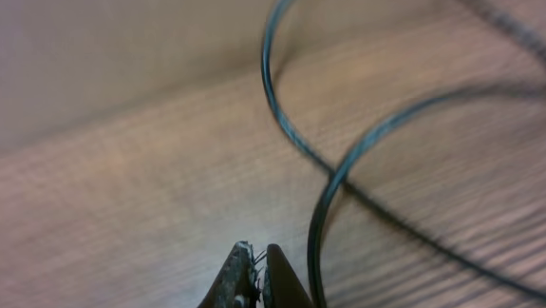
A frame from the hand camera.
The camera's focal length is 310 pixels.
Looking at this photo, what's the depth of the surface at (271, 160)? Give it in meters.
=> 0.178 meters or so.
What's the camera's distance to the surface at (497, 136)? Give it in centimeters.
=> The depth is 17.7 centimeters.
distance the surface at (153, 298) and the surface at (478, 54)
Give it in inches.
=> roughly 9.7 inches
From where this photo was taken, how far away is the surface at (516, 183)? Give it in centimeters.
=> Roughly 16.2 centimeters.
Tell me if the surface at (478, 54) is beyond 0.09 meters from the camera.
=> Yes
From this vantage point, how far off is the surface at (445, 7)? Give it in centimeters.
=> It's 22.9 centimeters away.
